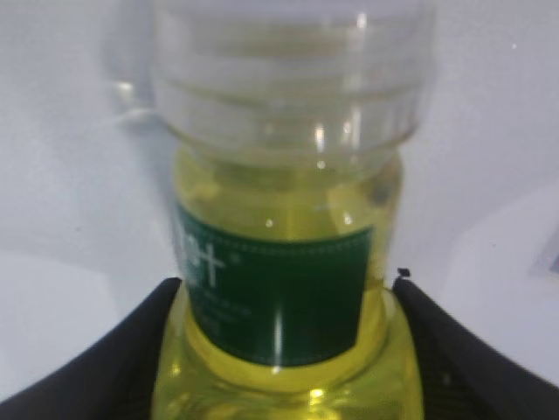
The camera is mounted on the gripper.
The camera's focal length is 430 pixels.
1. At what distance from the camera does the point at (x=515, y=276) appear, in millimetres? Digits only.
144
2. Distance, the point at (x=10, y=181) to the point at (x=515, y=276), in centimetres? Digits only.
15.2
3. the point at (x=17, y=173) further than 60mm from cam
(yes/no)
yes
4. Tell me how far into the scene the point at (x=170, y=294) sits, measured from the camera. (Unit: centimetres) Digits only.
10.6
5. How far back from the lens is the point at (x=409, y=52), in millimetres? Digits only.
99
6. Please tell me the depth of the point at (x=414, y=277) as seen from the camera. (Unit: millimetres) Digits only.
139
